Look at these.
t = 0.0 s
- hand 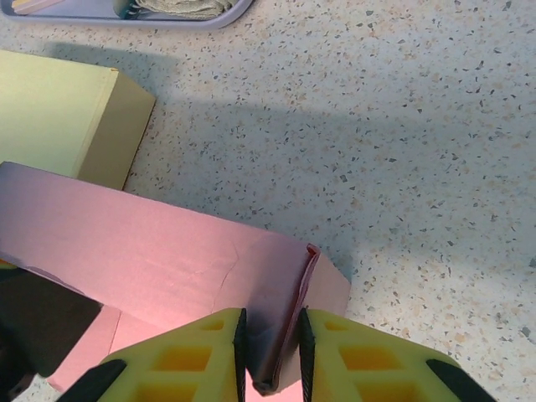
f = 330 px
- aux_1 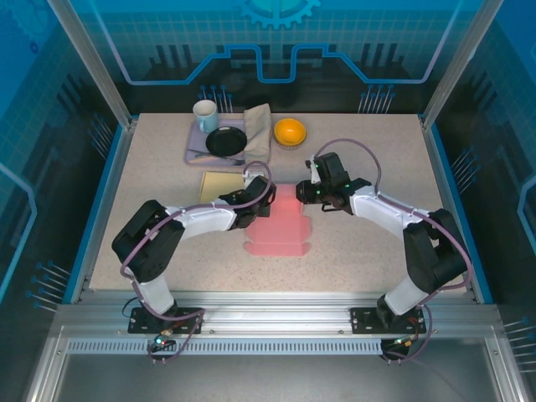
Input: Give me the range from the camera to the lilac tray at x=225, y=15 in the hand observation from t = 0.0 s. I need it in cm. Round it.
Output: Looks like 22 cm.
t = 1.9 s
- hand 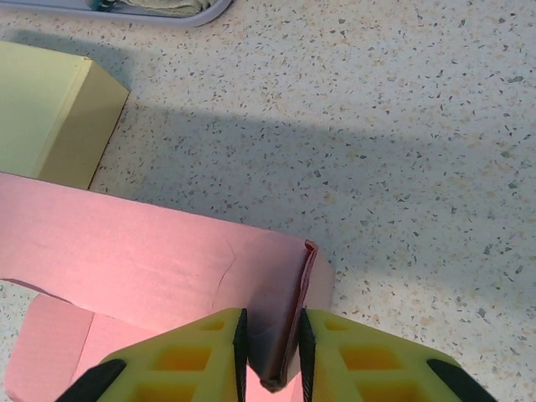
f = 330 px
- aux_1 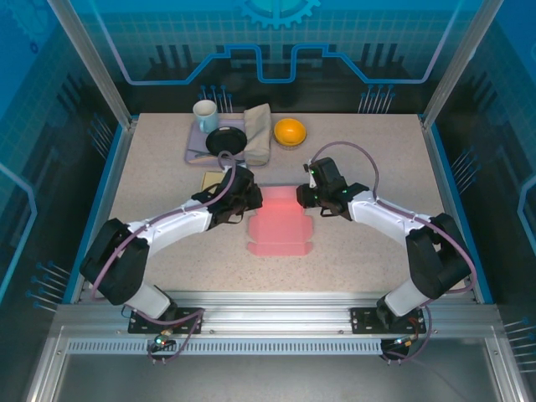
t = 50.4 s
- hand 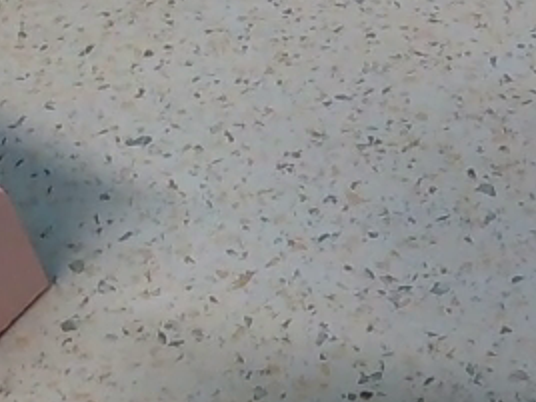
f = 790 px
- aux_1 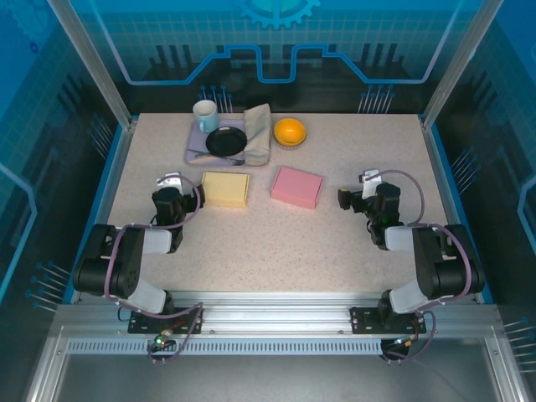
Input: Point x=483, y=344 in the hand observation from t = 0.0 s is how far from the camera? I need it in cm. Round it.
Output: Point x=483, y=344 in the hand observation from t = 0.0 s sits about 15 cm away.
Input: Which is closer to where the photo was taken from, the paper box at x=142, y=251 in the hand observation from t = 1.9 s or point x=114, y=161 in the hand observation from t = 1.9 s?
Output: The paper box at x=142, y=251 in the hand observation from t = 1.9 s is nearer the lens.
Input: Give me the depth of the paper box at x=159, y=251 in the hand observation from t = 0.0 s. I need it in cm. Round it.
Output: The paper box at x=159, y=251 in the hand observation from t = 0.0 s sits about 11 cm away.
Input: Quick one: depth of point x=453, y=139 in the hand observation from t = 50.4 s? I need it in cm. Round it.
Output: It's 22 cm away.
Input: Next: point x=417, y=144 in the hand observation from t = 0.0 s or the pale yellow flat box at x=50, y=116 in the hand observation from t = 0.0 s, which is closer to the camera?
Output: Closer: point x=417, y=144 in the hand observation from t = 0.0 s
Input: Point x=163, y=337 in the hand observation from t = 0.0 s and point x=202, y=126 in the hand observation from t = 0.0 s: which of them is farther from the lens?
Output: That would be point x=202, y=126 in the hand observation from t = 0.0 s.
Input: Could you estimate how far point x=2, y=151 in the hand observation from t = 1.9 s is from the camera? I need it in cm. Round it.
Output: Roughly 21 cm.
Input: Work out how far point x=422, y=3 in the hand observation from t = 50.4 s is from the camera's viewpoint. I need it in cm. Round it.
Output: Approximately 26 cm.
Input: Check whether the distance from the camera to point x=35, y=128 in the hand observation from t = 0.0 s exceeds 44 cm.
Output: Nope.
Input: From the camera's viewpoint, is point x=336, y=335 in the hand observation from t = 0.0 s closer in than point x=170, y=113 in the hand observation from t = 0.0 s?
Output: Yep.
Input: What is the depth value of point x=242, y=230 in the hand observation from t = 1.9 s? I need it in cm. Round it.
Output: 10 cm or so.
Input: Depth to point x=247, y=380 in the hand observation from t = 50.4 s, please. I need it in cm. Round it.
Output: The depth is 19 cm.
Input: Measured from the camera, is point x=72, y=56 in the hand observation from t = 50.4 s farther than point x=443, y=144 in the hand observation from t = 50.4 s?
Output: Yep.
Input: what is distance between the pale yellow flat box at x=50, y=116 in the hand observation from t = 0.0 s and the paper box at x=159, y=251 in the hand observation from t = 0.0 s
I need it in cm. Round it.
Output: ~19 cm
